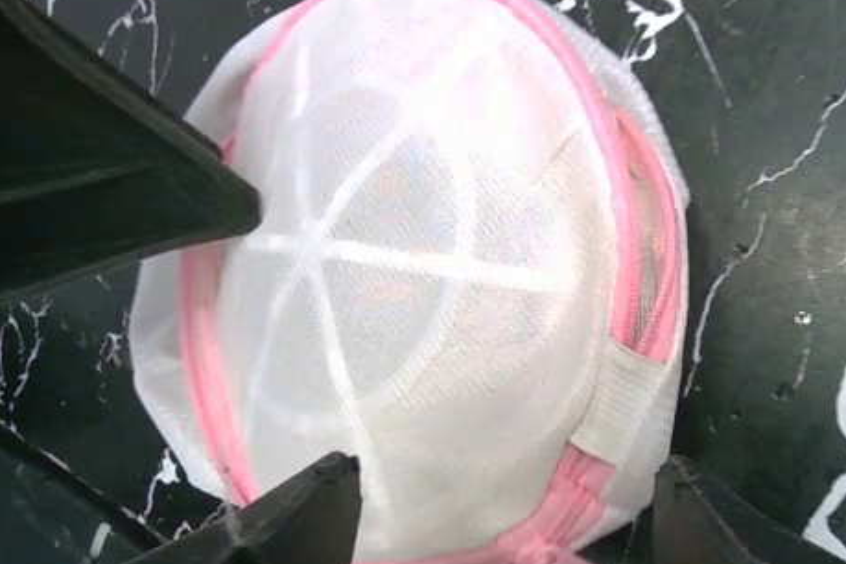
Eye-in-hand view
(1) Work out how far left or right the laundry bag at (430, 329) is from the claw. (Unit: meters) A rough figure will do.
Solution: Left: 0.02 m
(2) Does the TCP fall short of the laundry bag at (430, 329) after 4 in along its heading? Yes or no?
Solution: No
